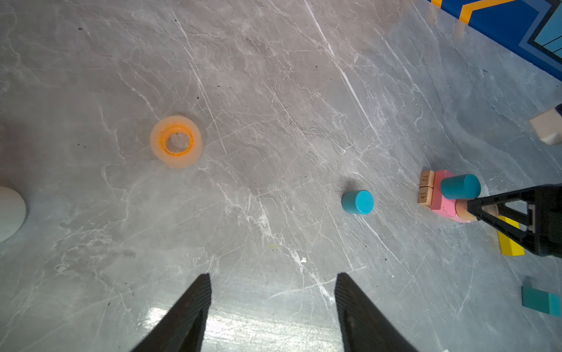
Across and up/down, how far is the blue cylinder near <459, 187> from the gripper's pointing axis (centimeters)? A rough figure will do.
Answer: right: 25 centimetres; down: 5 centimetres
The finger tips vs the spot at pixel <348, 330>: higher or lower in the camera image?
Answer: higher
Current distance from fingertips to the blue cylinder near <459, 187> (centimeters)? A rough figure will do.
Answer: ~31 centimetres
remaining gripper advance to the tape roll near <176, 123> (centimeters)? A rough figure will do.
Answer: ~16 centimetres
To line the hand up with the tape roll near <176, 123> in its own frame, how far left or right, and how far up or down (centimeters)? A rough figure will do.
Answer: left: 10 centimetres; up: 4 centimetres
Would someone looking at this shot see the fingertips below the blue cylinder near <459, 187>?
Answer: yes
